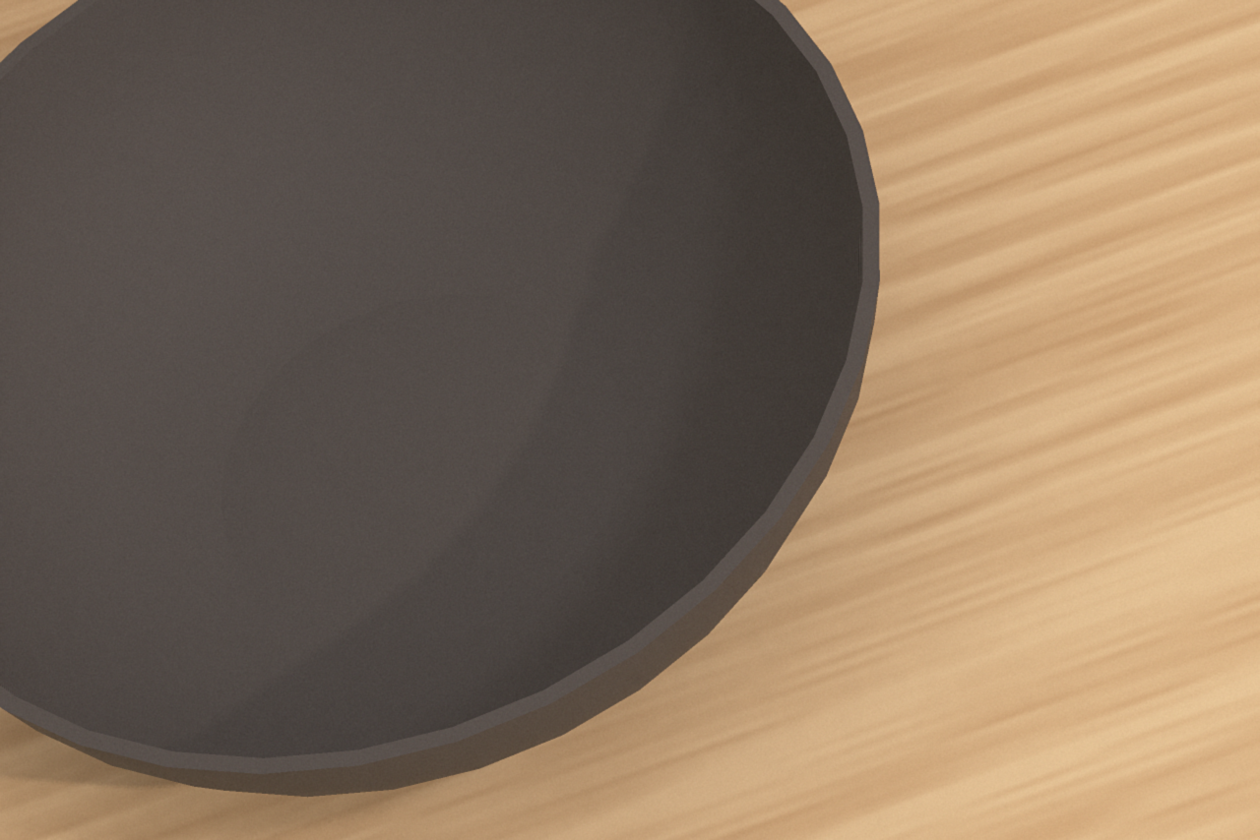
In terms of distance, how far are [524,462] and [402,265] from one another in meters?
0.054

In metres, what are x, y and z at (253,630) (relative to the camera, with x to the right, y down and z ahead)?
(-0.069, 0.038, 0.840)

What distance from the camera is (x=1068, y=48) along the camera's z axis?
881mm

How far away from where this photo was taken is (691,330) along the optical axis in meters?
0.853

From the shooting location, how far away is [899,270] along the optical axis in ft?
2.822

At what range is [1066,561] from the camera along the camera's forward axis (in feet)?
2.679

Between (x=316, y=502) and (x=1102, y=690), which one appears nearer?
(x=1102, y=690)

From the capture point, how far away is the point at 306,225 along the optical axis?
2.900 ft

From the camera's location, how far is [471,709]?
2.670 feet

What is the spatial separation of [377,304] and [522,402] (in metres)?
0.039

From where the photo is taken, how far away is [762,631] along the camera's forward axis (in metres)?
0.822

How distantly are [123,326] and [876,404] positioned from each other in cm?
14.5

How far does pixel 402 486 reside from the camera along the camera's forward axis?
85.2 cm

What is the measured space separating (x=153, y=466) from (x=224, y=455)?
0.045ft

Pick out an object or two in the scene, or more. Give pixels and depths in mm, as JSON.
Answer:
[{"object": "bowl", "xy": [406, 367], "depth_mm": 868}]

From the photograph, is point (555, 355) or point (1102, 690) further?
point (555, 355)

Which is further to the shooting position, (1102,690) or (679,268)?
(679,268)

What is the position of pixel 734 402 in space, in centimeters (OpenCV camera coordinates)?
(1.9, -0.3, 83.7)
